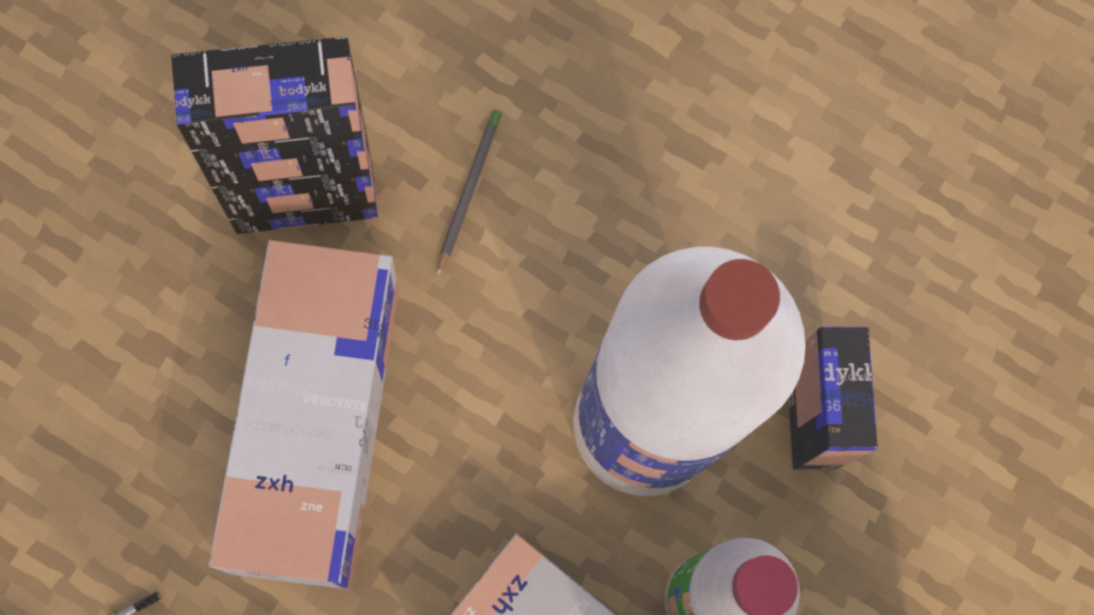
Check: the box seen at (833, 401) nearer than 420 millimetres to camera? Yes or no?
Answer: no
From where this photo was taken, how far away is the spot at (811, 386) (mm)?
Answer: The camera is 791 millimetres from the spot at (811, 386).
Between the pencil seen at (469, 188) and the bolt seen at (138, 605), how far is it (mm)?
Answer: Best guess: 321 millimetres.
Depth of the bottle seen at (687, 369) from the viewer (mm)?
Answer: The depth is 576 millimetres.
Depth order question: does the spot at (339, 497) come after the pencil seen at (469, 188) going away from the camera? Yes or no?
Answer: no
